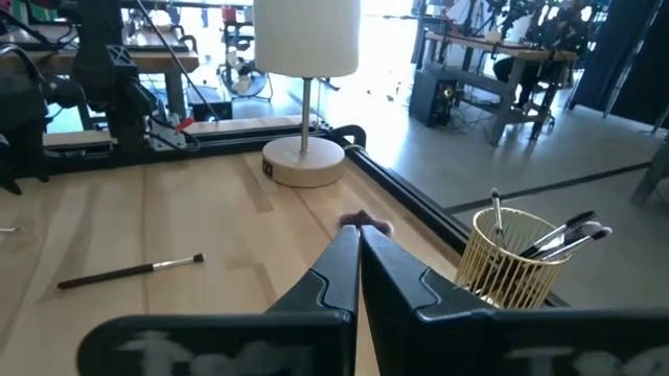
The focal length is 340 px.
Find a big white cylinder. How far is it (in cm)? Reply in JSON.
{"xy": [307, 29], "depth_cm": 42.9}
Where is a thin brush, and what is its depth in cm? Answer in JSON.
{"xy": [583, 217], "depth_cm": 26.7}
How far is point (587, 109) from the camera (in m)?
4.34
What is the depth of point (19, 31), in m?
1.44
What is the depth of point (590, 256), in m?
1.79
